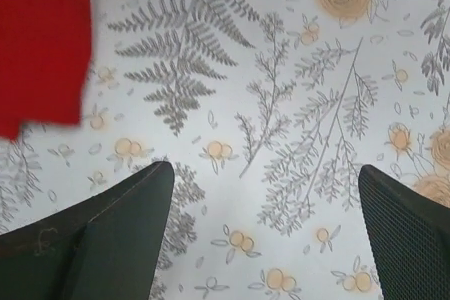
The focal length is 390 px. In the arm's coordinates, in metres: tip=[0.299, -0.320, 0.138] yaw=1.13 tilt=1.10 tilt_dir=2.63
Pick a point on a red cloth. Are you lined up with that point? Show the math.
Red cloth: pixel (21, 5)
Spot straight below the gripper: (237, 188)
Gap right in the image ≈ -0.148 m
Gap up in the image ≈ 0.117 m
Image right, in the arm's axes = (cos(yaw), sin(yaw)) = (cos(1.13), sin(1.13)) = (0.427, 0.904)
Image up, in the arm's axes = (-sin(yaw), cos(yaw)) = (-0.904, 0.427)
Move = gap right * image right + gap up * image up = -0.148 * (0.427, 0.904) + 0.117 * (-0.904, 0.427) = (-0.169, -0.084) m
Target = tip + move = (0.299, -0.320) + (-0.169, -0.084) = (0.130, -0.404) m
Length of the move = sqrt((-0.169)^2 + (-0.084)^2) = 0.189 m
Lined up (within 0.02 m)? 0.189 >= 0.02, so no
